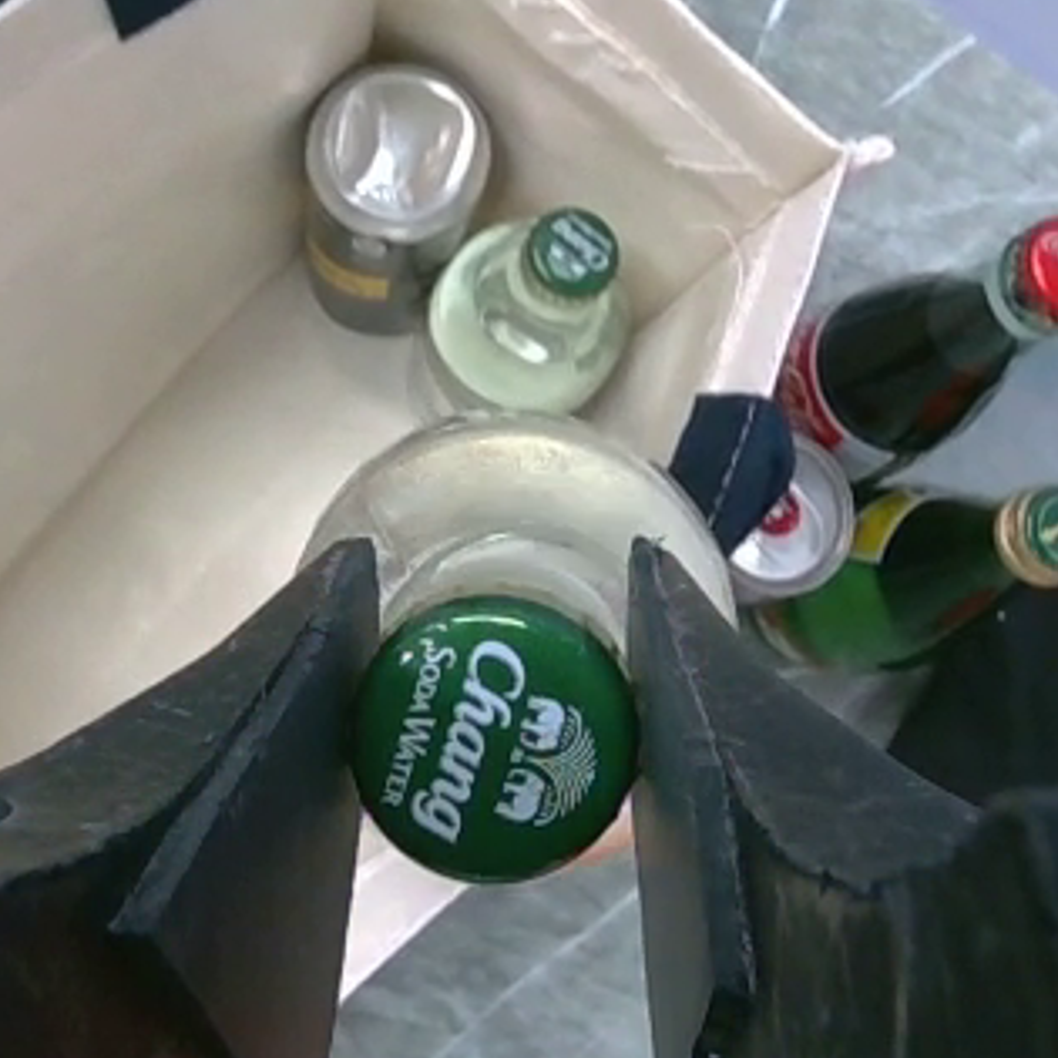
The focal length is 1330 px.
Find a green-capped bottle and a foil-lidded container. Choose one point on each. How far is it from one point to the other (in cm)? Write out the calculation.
Green-capped bottle: at (935, 565), depth ≈ 41.7 cm
Foil-lidded container: at (398, 146), depth ≈ 39.6 cm
Difference in the image plane ≈ 21.1 cm
Depth difference = 41.7 − 39.6 = 2.1 cm
Total distance = √(difference in the image plane² + depth difference²) = √(21.1² + 2.1²) = 21.2 cm
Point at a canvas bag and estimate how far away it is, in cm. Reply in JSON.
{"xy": [8, 414], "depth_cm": 40.8}
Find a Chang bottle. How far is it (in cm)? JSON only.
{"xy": [488, 710], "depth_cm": 9.5}
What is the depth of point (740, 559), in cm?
40.6
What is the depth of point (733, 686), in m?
0.11
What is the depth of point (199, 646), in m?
0.49
